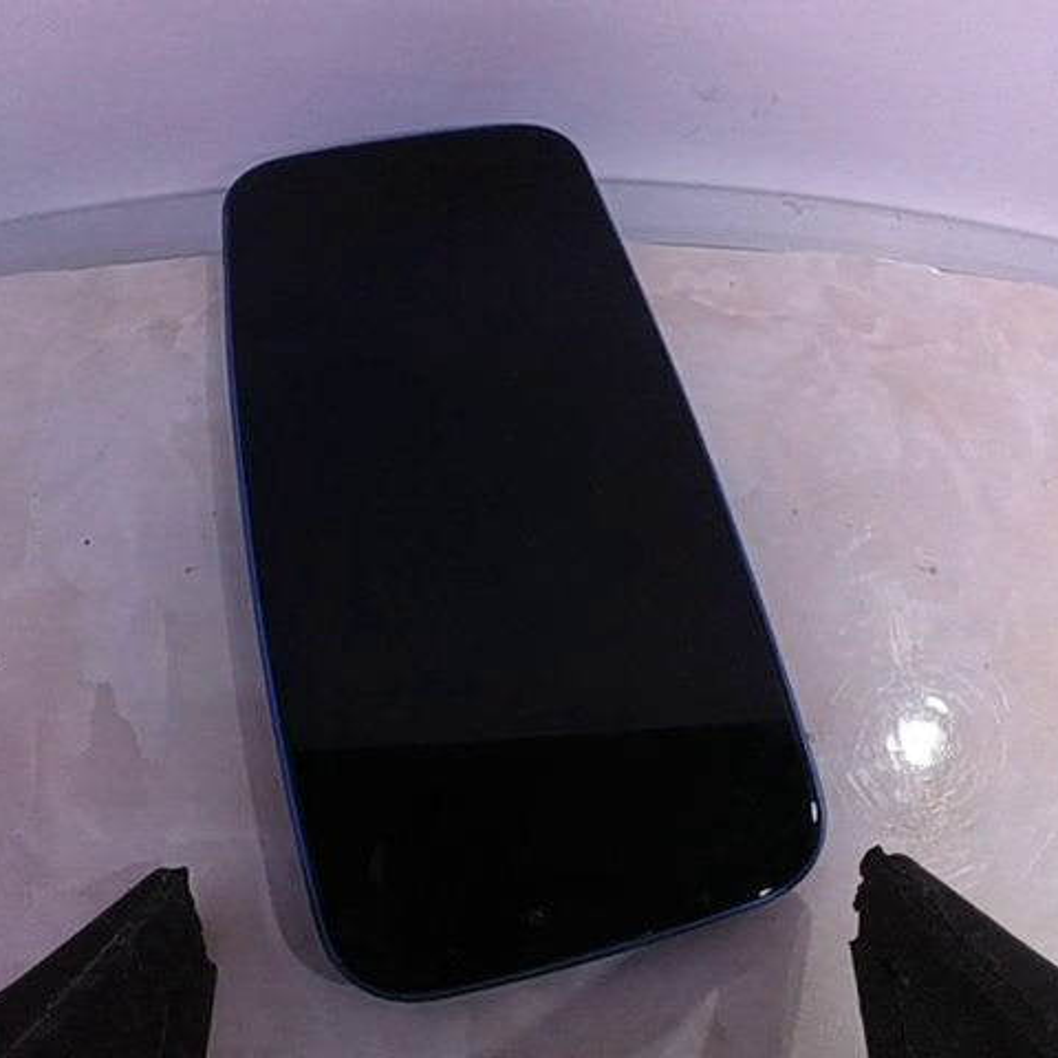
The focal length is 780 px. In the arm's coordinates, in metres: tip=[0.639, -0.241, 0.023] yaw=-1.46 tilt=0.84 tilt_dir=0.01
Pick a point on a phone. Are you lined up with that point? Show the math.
Phone: at (545, 748)
Going straight down, the gripper lands at: (530, 915)
Offset right in the image ≈ 0.001 m
Offset up in the image ≈ 0.022 m
Image right, in the arm's axes = (cos(yaw), sin(yaw)) = (cos(-1.46), sin(-1.46)) = (0.111, -0.994)
Image up, in the arm's axes = (-sin(yaw), cos(yaw)) = (0.994, 0.111)
Move = offset right × image right + offset up × image up = 0.001 × (0.111, -0.994) + 0.022 × (0.994, 0.111) = (0.022, 0.001) m
Goal = tip + move = (0.639, -0.241) + (0.022, 0.001) = (0.661, -0.240) m
Length of the move = √(0.022² + 0.001²) = 0.022 m
Lined up (within 0.02 m)? 0.022 ≥ 0.02, so no
